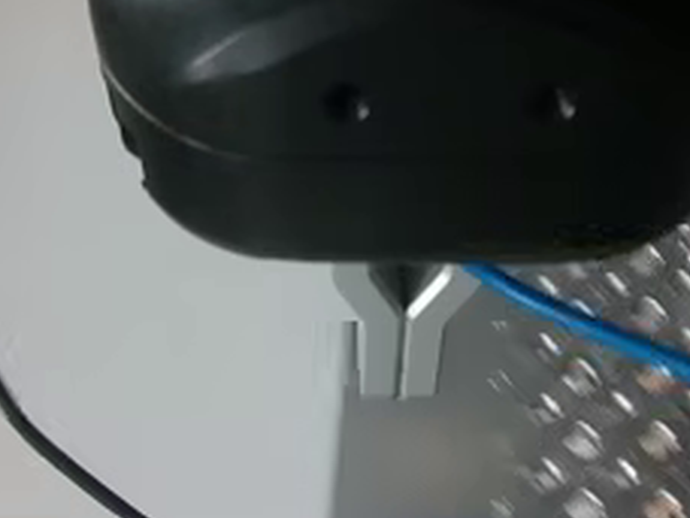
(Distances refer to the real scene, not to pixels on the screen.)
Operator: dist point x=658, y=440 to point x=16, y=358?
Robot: About 22.9 centimetres
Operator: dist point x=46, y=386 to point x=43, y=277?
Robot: About 4.8 centimetres
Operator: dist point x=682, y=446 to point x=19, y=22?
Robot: About 35.1 centimetres
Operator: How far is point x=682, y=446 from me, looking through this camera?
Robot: About 25.5 centimetres
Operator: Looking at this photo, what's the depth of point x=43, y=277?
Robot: About 35.9 centimetres
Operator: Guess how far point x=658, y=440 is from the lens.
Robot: About 25.7 centimetres
